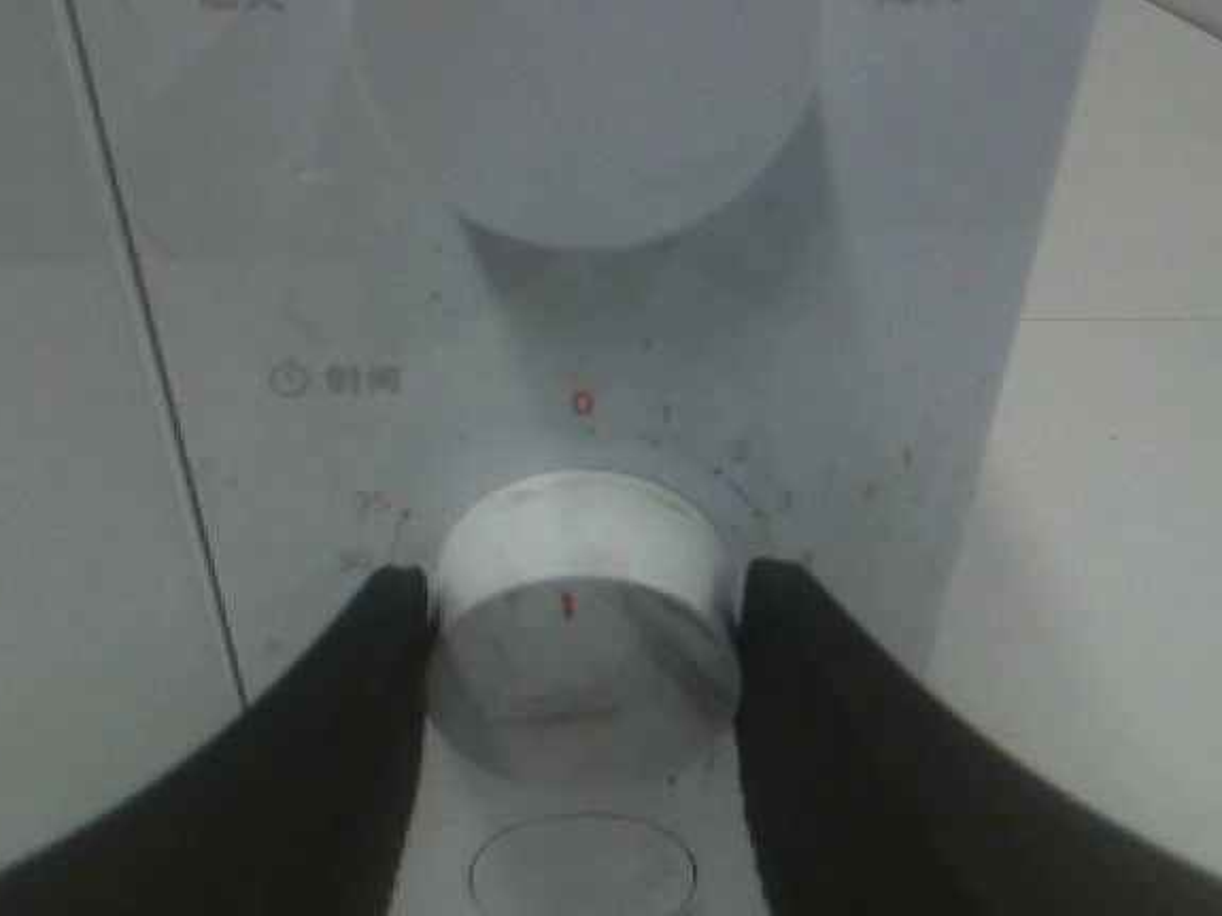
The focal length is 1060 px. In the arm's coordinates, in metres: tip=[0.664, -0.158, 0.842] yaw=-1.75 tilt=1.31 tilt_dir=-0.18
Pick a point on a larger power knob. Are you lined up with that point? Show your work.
Larger power knob: pixel (589, 56)
Where the gripper would land, going straight down: (577, 639)
Error right in the image ≈ -0.001 m
Error up in the image ≈ 0.004 m
Image right, in the arm's axes = (cos(yaw), sin(yaw)) = (cos(-1.75), sin(-1.75)) = (-0.178, -0.984)
Image up, in the arm's axes = (-sin(yaw), cos(yaw)) = (0.984, -0.178)
Move = error right × image right + error up × image up = -0.001 × (-0.178, -0.984) + 0.004 × (0.984, -0.178) = (0.004, 0.000) m
Target = tip + move = (0.664, -0.158) + (0.004, 0.000) = (0.668, -0.158) m
Distance to move = √(0.004² + 0.000²) = 0.004 m
Lined up (within 0.02 m)? 0.004 < 0.02, so yes
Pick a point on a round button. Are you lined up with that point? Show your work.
Round button: pixel (583, 876)
Where the gripper would land, going straight down: (577, 639)
Error right in the image ≈ 0.004 m
Error up in the image ≈ 0.010 m (as if seen from straight overhead; perspective puts the point's pixel below the landing spot)
Image right, in the arm's axes = (cos(yaw), sin(yaw)) = (cos(-1.75), sin(-1.75)) = (-0.178, -0.984)
Image up, in the arm's axes = (-sin(yaw), cos(yaw)) = (0.984, -0.178)
Move = error right × image right + error up × image up = 0.004 × (-0.178, -0.984) + 0.010 × (0.984, -0.178) = (0.009, -0.006) m
Target = tip + move = (0.664, -0.158) + (0.009, -0.006) = (0.673, -0.164) m
Distance to move = √(0.009² + (-0.006)²) = 0.011 m
Lined up (within 0.02 m)? 0.011 < 0.02, so yes
